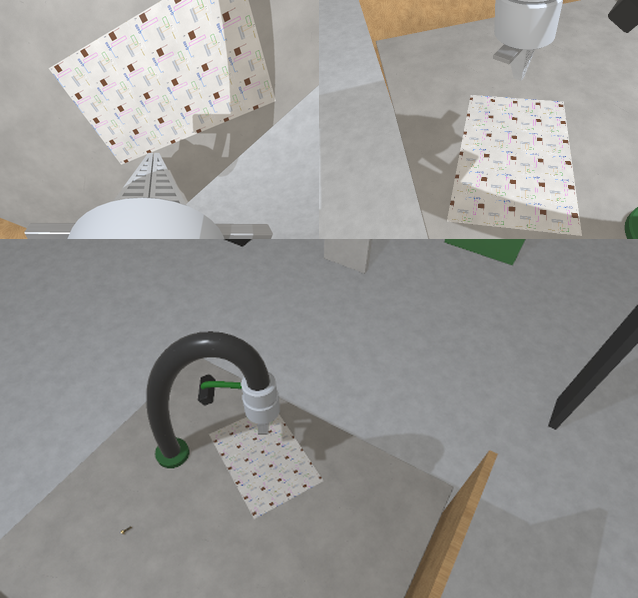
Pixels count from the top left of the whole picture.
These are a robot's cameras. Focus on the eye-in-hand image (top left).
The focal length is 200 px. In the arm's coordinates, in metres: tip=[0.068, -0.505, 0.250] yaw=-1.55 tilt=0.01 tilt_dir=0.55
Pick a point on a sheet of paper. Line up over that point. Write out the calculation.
Sheet of paper: at (168, 74)
Spot straight below the gripper: (158, 95)
Offset right in the picture: about 0.017 m
Offset up in the picture: about 0.033 m
Picture right, in the arm's axes = (cos(yaw), sin(yaw)) = (cos(-1.55), sin(-1.55)) = (0.021, -1.000)
Picture up, in the arm's axes = (-sin(yaw), cos(yaw)) = (1.000, 0.021)
Move = offset right * picture right + offset up * picture up = 0.017 * (0.021, -1.000) + 0.033 * (1.000, 0.021) = (0.033, -0.016) m
New position = tip + move = (0.068, -0.505) + (0.033, -0.016) = (0.101, -0.521) m
Distance to move = sqrt(0.033^2 + (-0.016)^2) = 0.037 m
Already lined up (within 0.02 m)? 0.037 >= 0.02, so no
